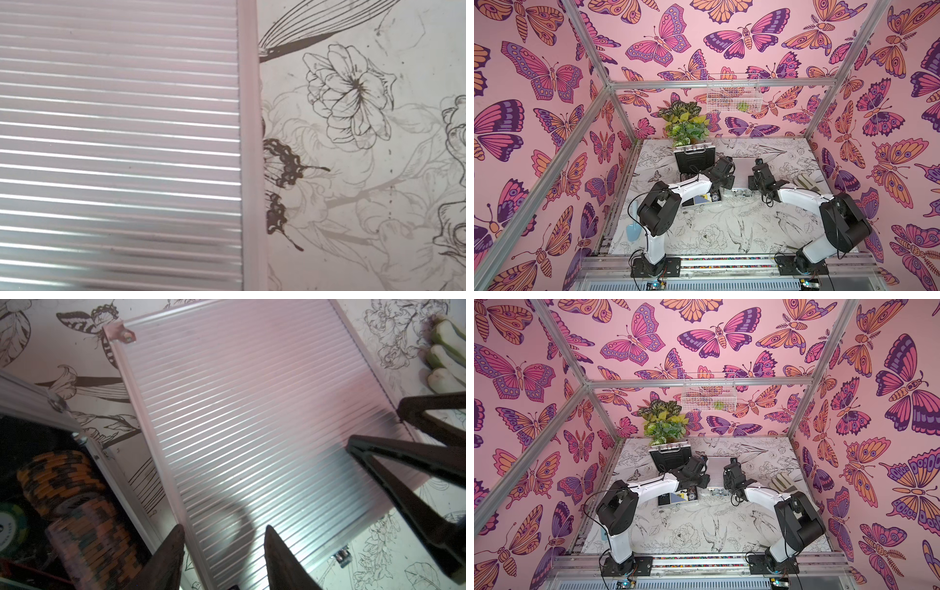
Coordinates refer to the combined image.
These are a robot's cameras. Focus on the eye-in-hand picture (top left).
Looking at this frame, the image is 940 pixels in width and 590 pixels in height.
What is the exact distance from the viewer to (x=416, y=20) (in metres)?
0.265

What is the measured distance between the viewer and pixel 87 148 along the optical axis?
4.37 inches

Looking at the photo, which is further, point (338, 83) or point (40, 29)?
point (338, 83)

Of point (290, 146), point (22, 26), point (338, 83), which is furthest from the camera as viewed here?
point (338, 83)

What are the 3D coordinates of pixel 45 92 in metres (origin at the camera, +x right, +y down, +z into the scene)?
(-0.070, -0.019, 0.113)

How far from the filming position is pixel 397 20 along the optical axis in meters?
0.261

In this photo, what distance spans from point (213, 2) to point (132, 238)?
0.320 ft

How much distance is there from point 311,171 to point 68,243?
0.144m

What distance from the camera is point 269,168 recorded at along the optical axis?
20.0 centimetres

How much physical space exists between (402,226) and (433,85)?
8.9 cm

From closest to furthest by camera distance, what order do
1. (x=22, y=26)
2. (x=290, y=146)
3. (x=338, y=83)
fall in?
1. (x=22, y=26)
2. (x=290, y=146)
3. (x=338, y=83)

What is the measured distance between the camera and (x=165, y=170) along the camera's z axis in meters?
0.117

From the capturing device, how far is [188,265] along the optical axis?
0.356 feet

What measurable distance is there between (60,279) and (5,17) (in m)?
0.099

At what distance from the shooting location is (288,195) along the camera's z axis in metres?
0.197

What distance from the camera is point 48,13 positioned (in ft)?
0.406

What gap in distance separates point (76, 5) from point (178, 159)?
0.074m

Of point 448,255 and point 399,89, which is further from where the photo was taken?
point 399,89

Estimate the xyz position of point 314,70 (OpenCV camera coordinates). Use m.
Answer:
(0.045, -0.042, 0.231)

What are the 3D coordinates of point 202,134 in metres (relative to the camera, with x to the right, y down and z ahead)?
(-0.012, -0.004, 0.125)

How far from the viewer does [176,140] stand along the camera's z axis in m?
0.122

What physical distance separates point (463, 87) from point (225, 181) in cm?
19.5
